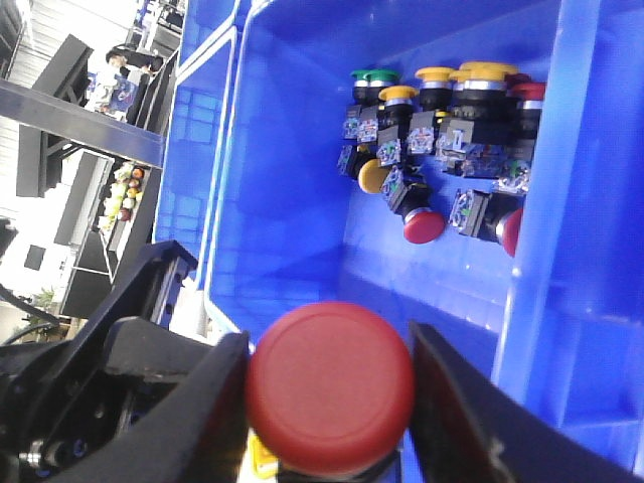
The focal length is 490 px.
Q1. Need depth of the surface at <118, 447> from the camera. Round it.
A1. 0.07 metres

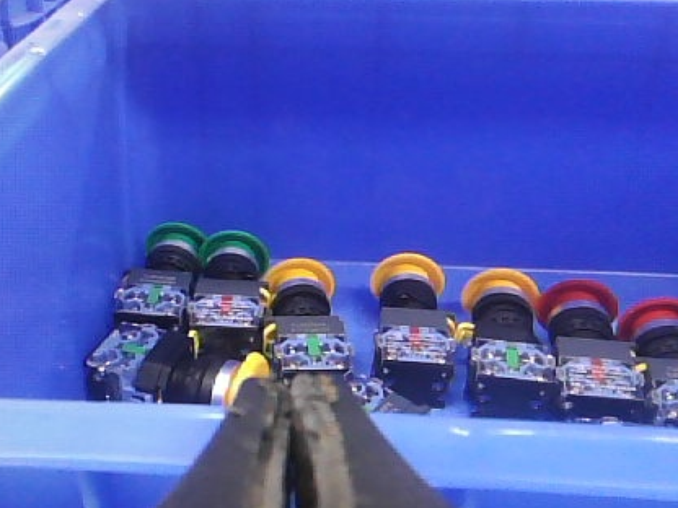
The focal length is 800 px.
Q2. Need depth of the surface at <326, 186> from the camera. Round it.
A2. 0.45 metres

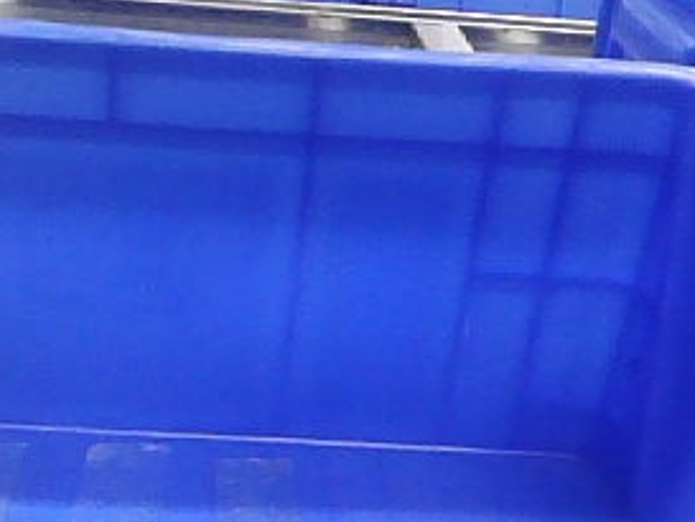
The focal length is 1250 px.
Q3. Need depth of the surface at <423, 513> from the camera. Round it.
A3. 0.46 metres

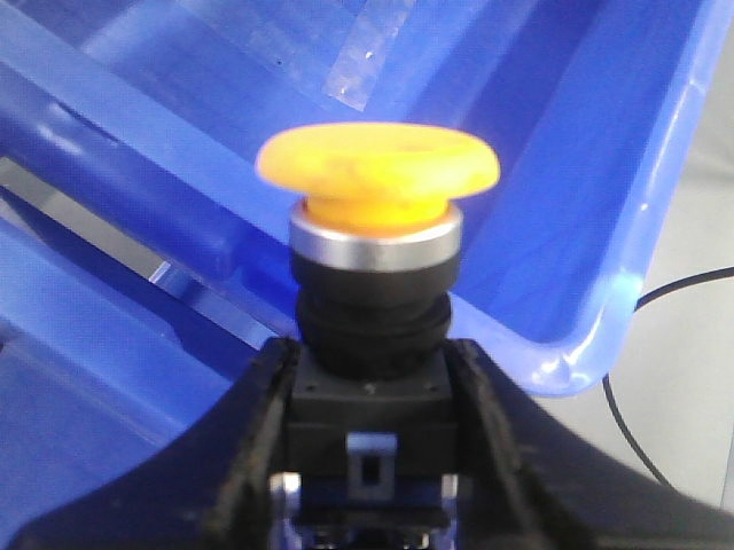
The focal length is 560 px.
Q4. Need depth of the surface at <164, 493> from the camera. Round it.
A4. 0.06 metres

